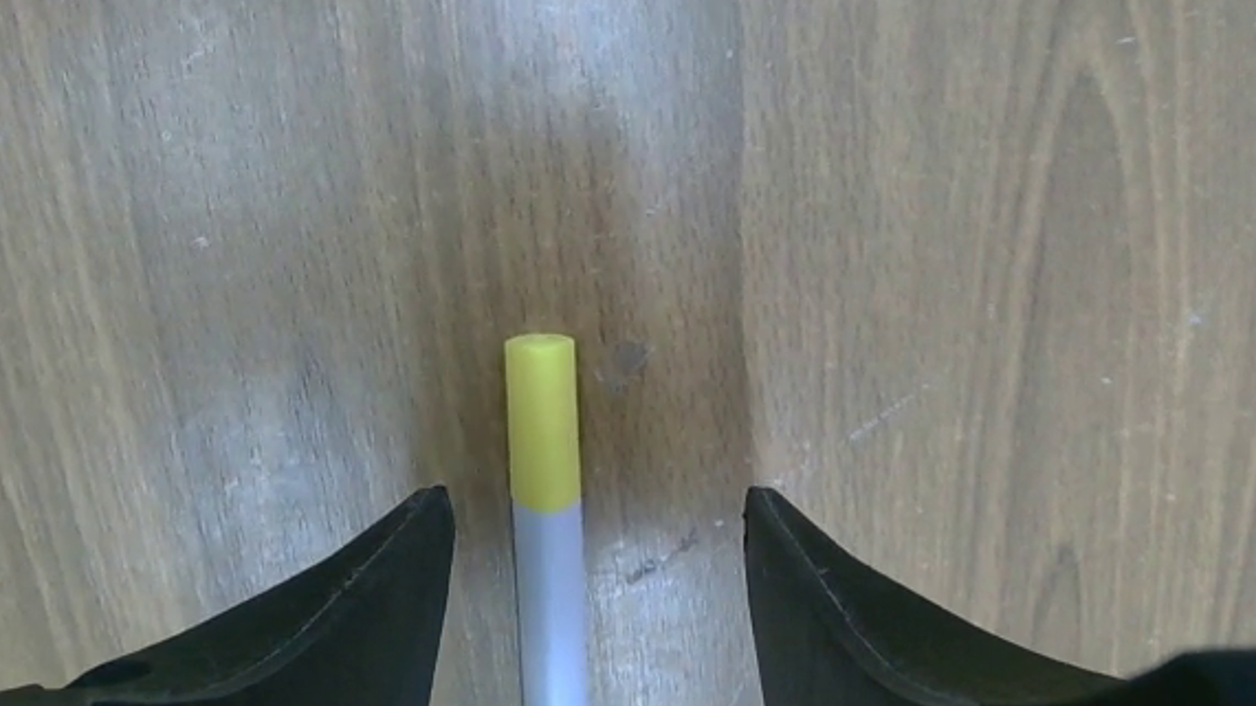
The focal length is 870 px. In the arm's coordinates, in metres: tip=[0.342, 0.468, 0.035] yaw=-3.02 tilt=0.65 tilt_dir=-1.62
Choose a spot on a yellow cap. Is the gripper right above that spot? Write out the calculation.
Yellow cap: pixel (544, 425)
Where the gripper would land: (589, 486)
Offset right in the image ≈ -0.009 m
Offset up in the image ≈ 0.012 m
Image right, in the arm's axes = (cos(yaw), sin(yaw)) = (cos(-3.02), sin(-3.02)) = (-0.993, -0.121)
Image up, in the arm's axes = (-sin(yaw), cos(yaw)) = (0.121, -0.993)
Move = offset right × image right + offset up × image up = -0.009 × (-0.993, -0.121) + 0.012 × (0.121, -0.993) = (0.010, -0.011) m
New position = tip + move = (0.342, 0.468) + (0.010, -0.011) = (0.352, 0.457) m
Distance to move = √(0.010² + (-0.011)²) = 0.015 m
Lined up (within 0.02 m)? 0.015 < 0.02, so yes
